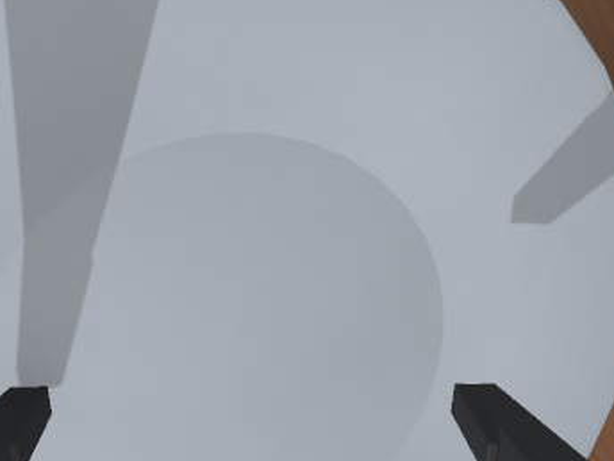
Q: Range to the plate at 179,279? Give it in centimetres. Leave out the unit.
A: 15.7
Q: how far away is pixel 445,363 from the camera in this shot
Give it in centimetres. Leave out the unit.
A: 19.7
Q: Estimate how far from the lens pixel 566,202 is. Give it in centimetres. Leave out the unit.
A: 17.9
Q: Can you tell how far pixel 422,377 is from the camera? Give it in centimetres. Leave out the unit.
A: 19.6
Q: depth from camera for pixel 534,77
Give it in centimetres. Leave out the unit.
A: 16.1
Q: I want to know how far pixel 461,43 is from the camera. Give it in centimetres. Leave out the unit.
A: 15.4
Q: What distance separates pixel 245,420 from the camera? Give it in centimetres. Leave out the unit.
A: 17.6
